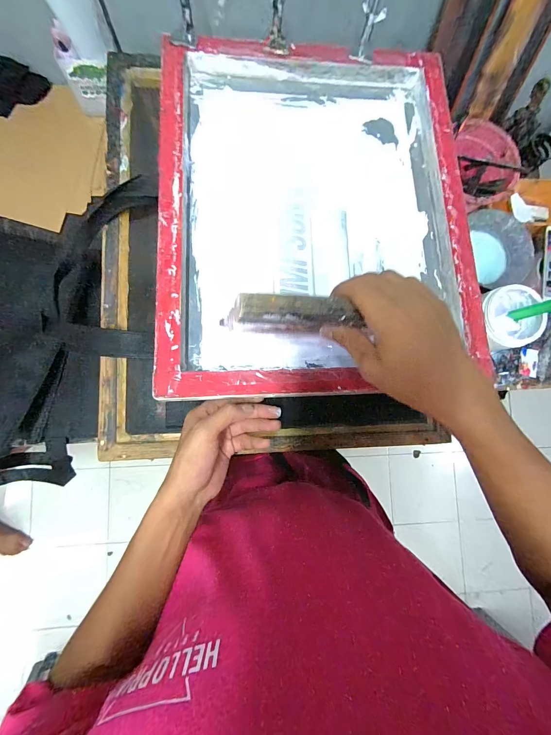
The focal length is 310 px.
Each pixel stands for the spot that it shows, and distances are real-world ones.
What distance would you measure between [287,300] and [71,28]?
1.965 feet

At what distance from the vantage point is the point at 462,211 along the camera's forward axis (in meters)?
0.414

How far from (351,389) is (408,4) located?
691 mm

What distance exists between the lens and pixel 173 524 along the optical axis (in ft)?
1.021

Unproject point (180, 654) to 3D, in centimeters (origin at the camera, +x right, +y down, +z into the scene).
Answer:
(-5.3, 16.0, 17.0)

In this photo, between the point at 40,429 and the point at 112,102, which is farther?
the point at 40,429

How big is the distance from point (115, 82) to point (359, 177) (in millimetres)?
383

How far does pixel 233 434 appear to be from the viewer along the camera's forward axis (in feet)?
1.238

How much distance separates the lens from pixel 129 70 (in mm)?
452

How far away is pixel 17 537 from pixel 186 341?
1.464 meters

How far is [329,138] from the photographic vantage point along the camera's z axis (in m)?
0.453

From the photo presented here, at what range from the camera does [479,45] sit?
518mm

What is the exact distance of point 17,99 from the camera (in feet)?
1.895

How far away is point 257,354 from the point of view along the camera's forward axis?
39.1cm

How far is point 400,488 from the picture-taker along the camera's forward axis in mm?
1550

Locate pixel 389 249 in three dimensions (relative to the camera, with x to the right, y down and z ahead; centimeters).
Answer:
(16.1, -16.8, 43.3)

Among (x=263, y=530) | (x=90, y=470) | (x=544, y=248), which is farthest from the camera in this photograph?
(x=90, y=470)

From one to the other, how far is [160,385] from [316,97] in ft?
1.607

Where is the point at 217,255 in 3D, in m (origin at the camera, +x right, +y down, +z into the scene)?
(-0.078, -0.151, 0.412)

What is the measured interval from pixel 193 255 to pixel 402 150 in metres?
0.355

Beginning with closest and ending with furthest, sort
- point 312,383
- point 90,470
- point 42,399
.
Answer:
point 312,383
point 42,399
point 90,470
